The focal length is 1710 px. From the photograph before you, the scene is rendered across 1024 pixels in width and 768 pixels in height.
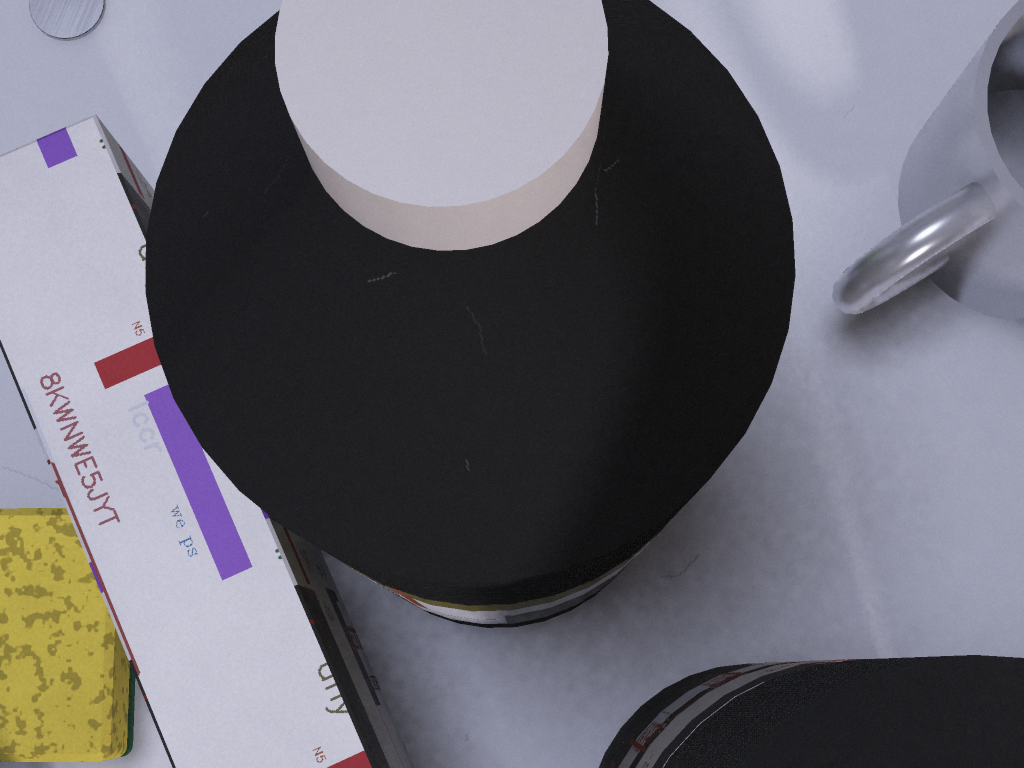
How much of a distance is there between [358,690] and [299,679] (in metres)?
0.034

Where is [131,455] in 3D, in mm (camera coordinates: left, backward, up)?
(82, -367, -15)

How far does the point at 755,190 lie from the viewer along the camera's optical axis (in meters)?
0.219

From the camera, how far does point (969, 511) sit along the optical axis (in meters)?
0.457

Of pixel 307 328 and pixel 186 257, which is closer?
pixel 307 328

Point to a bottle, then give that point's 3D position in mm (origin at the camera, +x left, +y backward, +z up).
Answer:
(471,287), at (4, -177, 10)

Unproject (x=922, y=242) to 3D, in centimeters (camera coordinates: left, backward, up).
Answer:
(-9.5, -39.7, 3.3)

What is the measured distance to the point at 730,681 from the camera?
13.47 inches

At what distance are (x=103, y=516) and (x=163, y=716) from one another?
0.044 m

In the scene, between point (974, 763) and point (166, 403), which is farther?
point (166, 403)

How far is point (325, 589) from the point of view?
420 millimetres

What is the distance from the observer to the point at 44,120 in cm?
47.7

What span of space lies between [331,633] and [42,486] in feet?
0.380

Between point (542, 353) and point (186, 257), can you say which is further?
point (186, 257)

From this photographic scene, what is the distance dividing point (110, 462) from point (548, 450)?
0.618 feet

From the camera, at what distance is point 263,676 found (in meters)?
0.359

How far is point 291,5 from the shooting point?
0.505ft

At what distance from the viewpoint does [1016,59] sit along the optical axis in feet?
1.460
